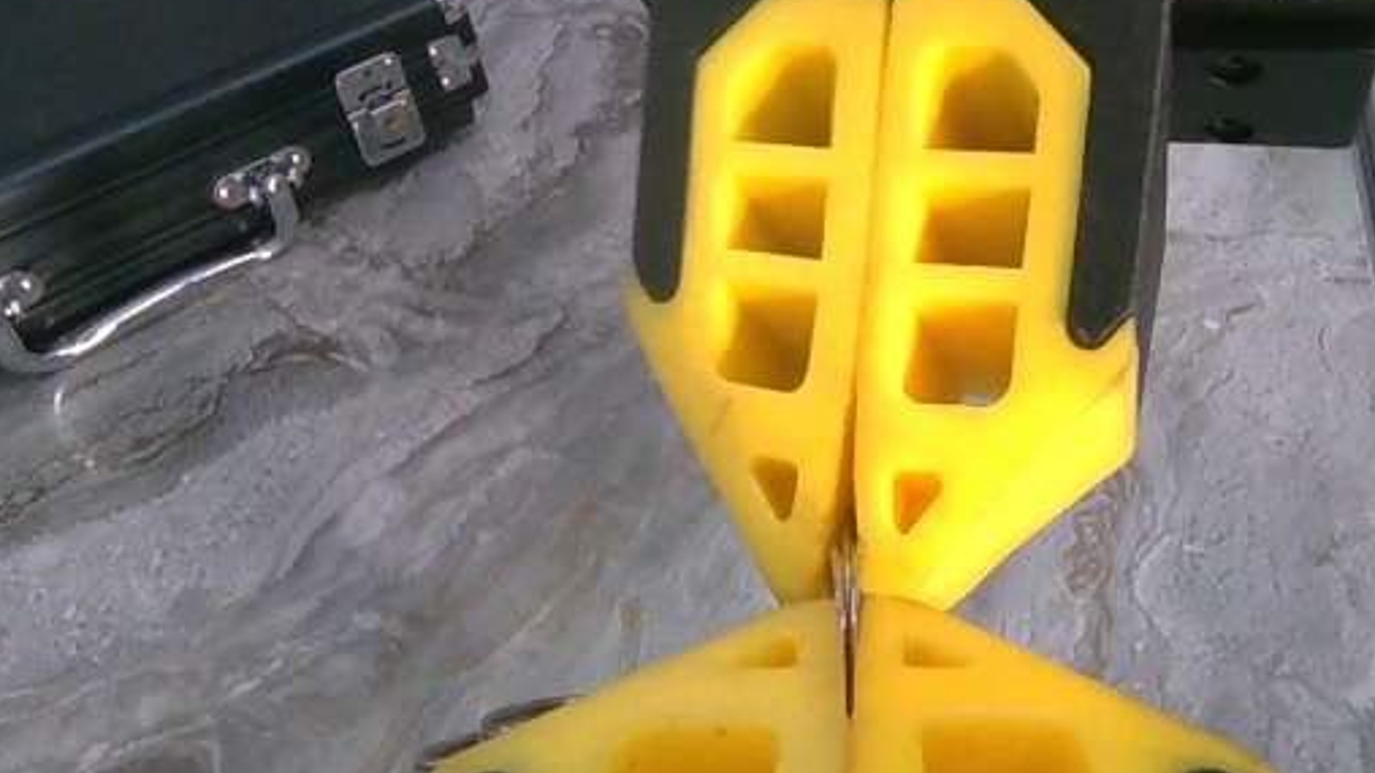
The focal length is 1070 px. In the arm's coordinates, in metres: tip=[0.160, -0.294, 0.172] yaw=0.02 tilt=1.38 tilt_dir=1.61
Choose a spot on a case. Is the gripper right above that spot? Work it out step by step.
Case: at (136, 101)
Spot straight below the gripper: below the picture
Offset right in the picture ≈ -0.253 m
Offset up in the picture ≈ 0.273 m
Picture right, in the arm's axes = (cos(yaw), sin(yaw)) = (cos(0.02), sin(0.02)) = (1.000, 0.020)
Picture up, in the arm's axes = (-sin(yaw), cos(yaw)) = (-0.020, 1.000)
Move = offset right × picture right + offset up × picture up = -0.253 × (1.000, 0.020) + 0.273 × (-0.020, 1.000) = (-0.258, 0.268) m
Goal = tip + move = (0.160, -0.294) + (-0.258, 0.268) = (-0.098, -0.026) m
Length of the move = √((-0.258)² + 0.268²) = 0.372 m
Lined up (within 0.02 m)? 0.372 ≥ 0.02, so no
